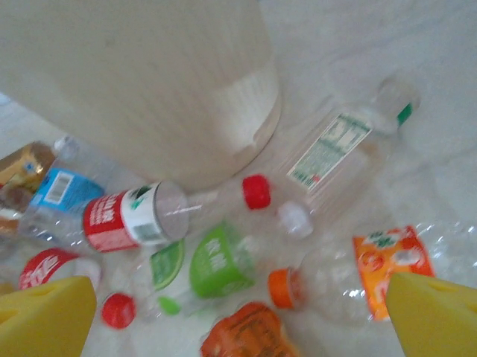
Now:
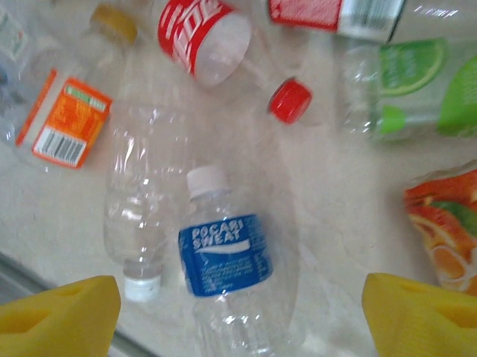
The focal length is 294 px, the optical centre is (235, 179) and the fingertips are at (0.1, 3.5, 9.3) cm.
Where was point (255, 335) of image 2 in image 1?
out of view
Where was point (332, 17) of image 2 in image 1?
[130, 241]
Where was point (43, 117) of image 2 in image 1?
out of view
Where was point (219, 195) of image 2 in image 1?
out of view
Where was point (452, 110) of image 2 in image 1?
[200, 285]
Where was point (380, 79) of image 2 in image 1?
[152, 279]
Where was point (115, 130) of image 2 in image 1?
out of view
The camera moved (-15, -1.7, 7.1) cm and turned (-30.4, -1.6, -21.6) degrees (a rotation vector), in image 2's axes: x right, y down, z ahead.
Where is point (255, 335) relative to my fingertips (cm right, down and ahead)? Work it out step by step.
Same point in image 1: out of view, so can't triangulate
Estimated depth ≈ 20.4 cm
Right of the camera ≈ 1.4 cm
Down from the camera ≈ 11.0 cm
From the fingertips = (right, down, depth) − fingertips = (1.4, 11.0, 20.4) − (0.1, 3.5, 9.3) = (1.3, 7.5, 11.1) cm
Between the fingers? no
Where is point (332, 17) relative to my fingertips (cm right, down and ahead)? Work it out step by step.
Same point in image 1: (130, 241)
Lens distortion: small
Without the rotation = (130, 241) rotated by (30.4, 1.6, 21.6) degrees = (147, 39)
Shift in x = 147 − 332 = -185 px
Pixels from centre = 147 − 235 = -88 px
Depth = (focal length × move right − pixels from centre × move ahead) / shift = (294 × (-15) − (-88) × 7.1) / (-185) = (-4410 − (-624.8)) / (-185) = -3785.2 / (-185) = 20.5 cm
Right of the camera ≈ 6.9 cm
Down from the camera ≈ -11.5 cm
From the fingertips = (right, down, depth) − fingertips = (6.9, -11.5, 20.5) − (0.1, 3.5, 9.3) = (6.8, -15.0, 11.2) cm
Between the fingers? no
